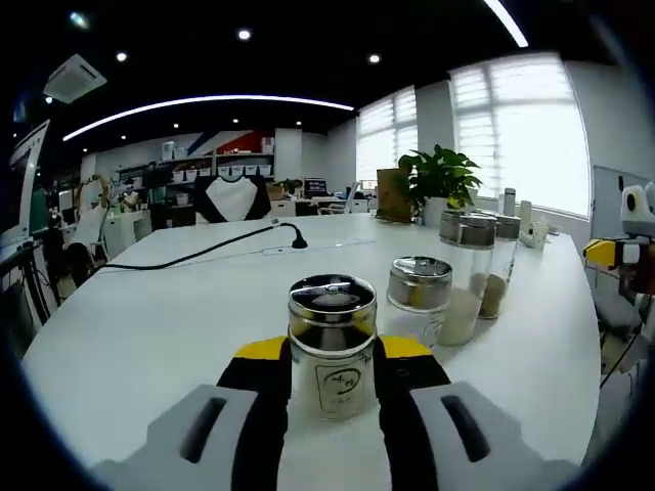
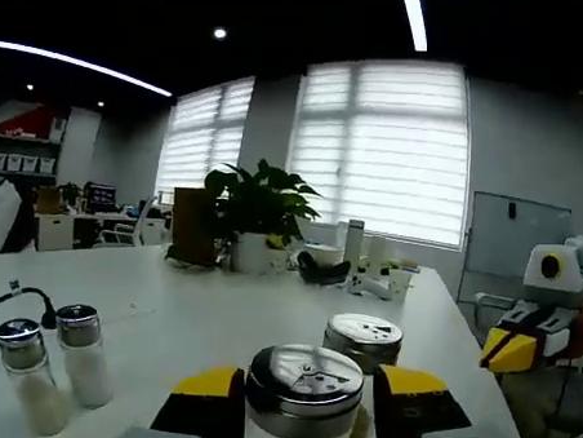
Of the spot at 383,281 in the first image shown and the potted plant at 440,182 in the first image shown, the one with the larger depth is the potted plant at 440,182 in the first image shown.
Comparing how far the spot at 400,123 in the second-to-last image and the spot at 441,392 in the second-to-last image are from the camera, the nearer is the spot at 441,392 in the second-to-last image.
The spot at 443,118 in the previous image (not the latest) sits 2186 mm from the camera.
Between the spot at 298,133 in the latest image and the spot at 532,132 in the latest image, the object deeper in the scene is the spot at 298,133 in the latest image.
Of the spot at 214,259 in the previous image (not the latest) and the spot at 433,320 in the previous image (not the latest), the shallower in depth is the spot at 433,320 in the previous image (not the latest).
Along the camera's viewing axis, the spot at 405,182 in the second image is 2173 mm out.
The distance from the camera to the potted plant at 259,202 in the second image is 845 mm.
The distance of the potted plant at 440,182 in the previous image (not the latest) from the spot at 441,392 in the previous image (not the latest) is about 896 mm.
